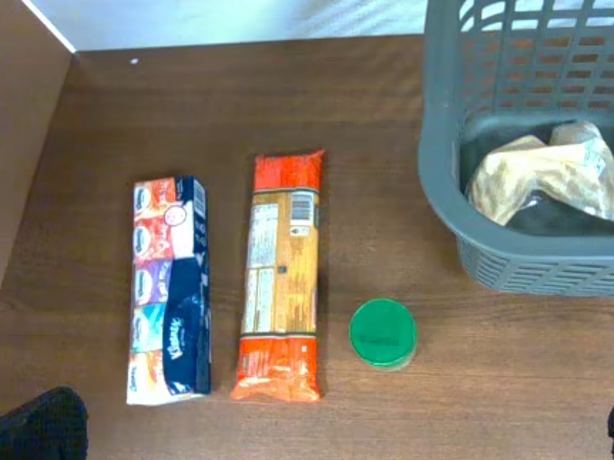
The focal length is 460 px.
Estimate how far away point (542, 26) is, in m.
0.45
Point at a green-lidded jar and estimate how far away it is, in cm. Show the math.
Pixel: (383, 328)
Endpoints: (383, 299), (383, 369)
Size in pixels = 369 - 299 = 70 px
True size ≈ 6.7 cm
Depth = focal length · true size / size in pixels = 460 · 6.7 / 70 = 44.0 cm
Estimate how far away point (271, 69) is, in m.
0.68
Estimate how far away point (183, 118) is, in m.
0.67
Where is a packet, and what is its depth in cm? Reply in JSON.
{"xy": [277, 363], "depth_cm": 50.6}
